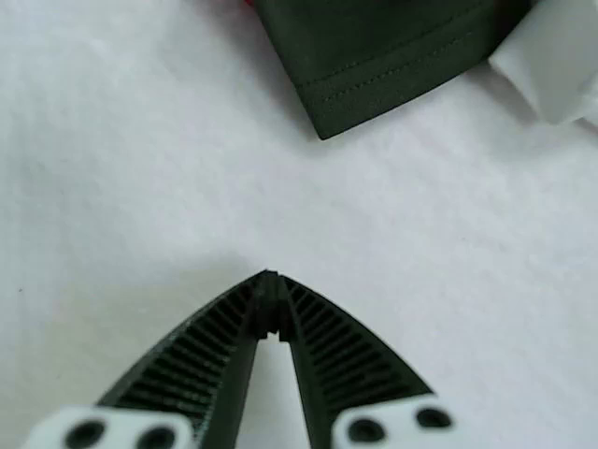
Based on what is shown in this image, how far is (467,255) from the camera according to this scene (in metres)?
0.140

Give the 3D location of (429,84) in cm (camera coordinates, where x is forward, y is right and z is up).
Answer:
(15.1, 4.7, 5.0)

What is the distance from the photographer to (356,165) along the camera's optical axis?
5.82 inches

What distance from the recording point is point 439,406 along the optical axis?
0.078 metres

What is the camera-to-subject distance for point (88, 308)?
14.9cm

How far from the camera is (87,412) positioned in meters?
0.075

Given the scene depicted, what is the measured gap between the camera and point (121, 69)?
162 mm

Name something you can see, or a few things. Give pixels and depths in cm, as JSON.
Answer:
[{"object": "dark green hem", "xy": [392, 65], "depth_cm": 15.0}]

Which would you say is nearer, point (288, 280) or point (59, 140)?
point (288, 280)

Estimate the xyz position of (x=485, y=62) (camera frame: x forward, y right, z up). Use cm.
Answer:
(15.2, 6.7, 5.8)

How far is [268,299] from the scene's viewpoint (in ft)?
0.387

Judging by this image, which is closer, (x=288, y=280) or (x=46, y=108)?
(x=288, y=280)

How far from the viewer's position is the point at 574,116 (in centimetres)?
14.1

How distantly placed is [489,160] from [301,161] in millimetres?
64

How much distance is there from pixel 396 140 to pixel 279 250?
0.056 m

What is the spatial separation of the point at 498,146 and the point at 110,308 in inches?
5.70

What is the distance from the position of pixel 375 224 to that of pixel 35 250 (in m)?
0.123
